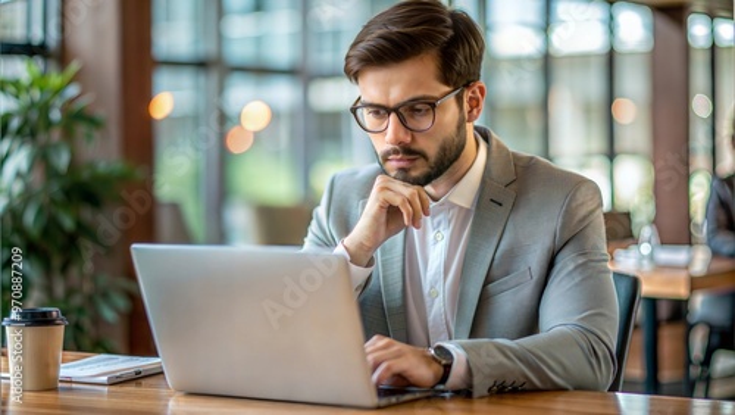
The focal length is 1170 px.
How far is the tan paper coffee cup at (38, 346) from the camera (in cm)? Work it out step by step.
Edge pixels: (34, 308), (34, 391)
Real size ≈ 15.1 cm
Size in the image = 391 - 308 = 83 px
Distance = focal length × real size / size in the image = 1170 × 15.1 / 83 = 212.9 cm
